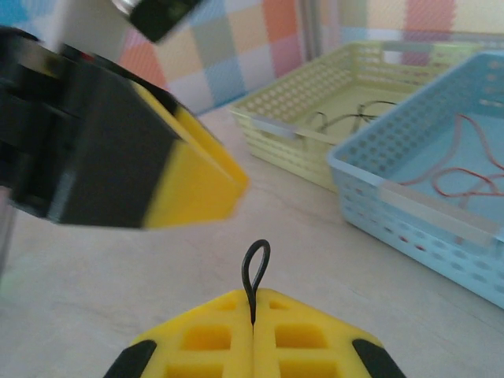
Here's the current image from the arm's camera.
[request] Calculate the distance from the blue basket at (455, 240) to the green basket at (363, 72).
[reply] Roughly 42.5 centimeters
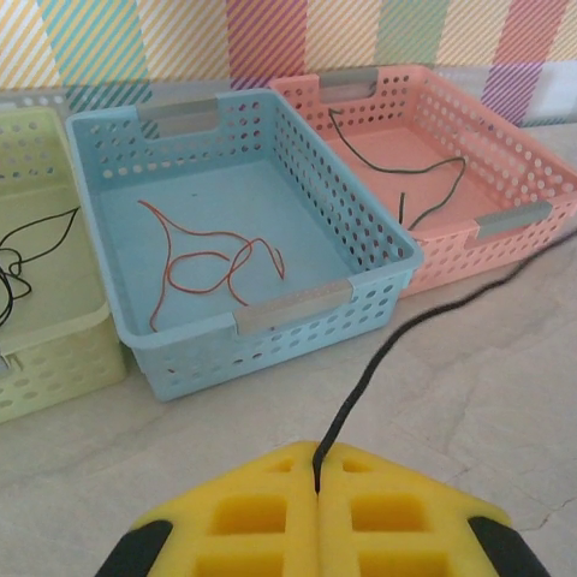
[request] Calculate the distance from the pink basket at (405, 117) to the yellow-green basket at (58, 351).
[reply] Roughly 51.2 centimeters
